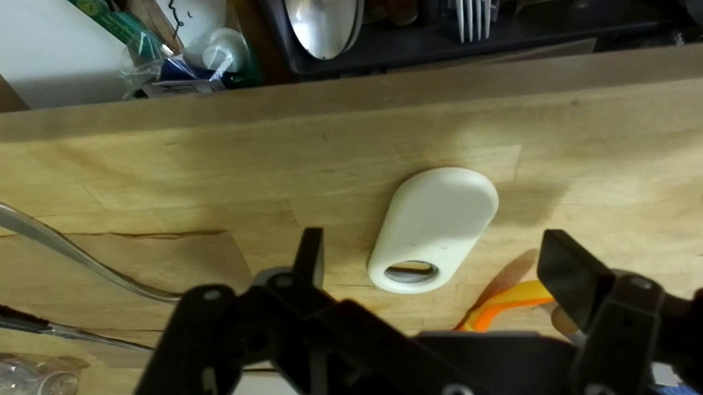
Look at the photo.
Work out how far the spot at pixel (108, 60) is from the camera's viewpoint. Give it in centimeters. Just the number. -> 34.6
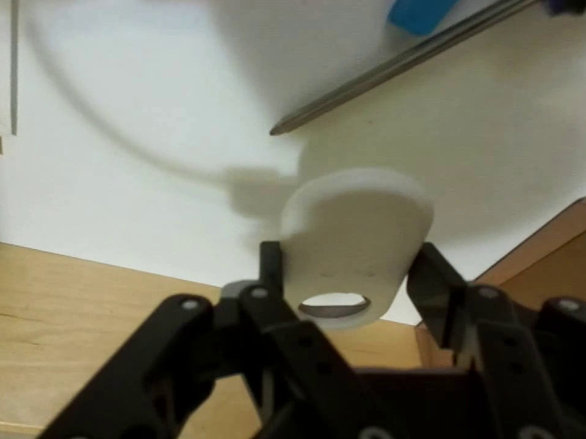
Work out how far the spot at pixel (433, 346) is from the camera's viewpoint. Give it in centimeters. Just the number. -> 31.6
